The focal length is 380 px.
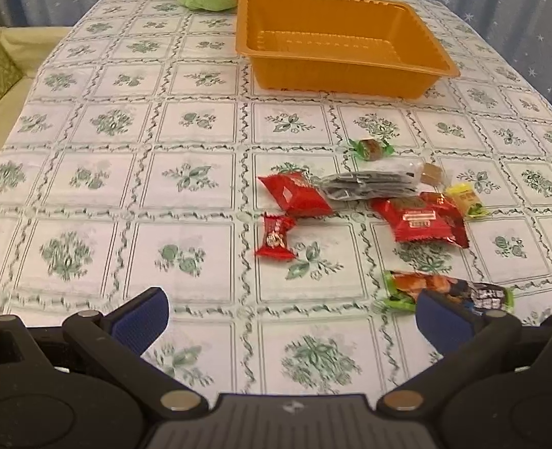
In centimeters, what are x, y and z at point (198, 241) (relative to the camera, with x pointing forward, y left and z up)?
(30.8, 6.4, -1.4)

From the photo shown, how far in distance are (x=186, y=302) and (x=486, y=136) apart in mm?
413

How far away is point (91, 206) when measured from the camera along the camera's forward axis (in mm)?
318

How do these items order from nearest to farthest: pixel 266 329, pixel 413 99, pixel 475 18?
pixel 266 329
pixel 413 99
pixel 475 18

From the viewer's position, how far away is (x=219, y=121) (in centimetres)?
40.3

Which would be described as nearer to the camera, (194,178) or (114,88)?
(194,178)

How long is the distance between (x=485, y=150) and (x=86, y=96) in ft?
1.652

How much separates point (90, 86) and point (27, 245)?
0.796 feet

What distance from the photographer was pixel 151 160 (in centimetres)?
35.9

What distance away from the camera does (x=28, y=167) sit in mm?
337

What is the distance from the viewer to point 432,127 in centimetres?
42.9

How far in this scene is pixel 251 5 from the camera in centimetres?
49.7

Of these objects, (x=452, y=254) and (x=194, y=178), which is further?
(x=194, y=178)

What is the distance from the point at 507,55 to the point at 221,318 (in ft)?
3.544

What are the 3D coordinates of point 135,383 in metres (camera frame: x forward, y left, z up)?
(0.068, 0.028, -0.032)

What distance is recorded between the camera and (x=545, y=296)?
0.949ft

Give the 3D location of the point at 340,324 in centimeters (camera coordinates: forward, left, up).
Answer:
(27.2, -4.7, -7.4)

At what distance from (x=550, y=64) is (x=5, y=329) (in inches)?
47.94

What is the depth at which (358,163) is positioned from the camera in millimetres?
378

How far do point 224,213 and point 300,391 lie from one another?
163 mm

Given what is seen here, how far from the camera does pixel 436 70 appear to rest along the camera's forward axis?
402 mm

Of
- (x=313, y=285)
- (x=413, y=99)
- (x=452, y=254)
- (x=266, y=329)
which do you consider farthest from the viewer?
(x=413, y=99)

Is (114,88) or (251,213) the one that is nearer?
(251,213)
